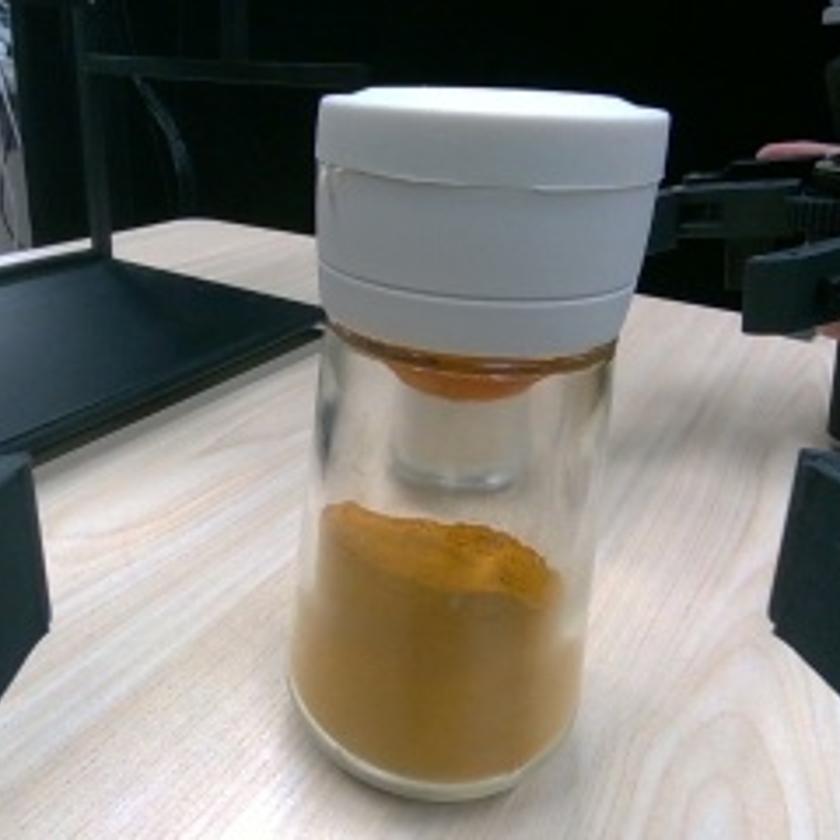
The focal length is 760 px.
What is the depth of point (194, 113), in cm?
139.4
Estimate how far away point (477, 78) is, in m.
1.10
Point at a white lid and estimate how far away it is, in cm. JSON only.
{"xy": [488, 183], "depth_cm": 10.5}
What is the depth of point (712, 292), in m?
1.02
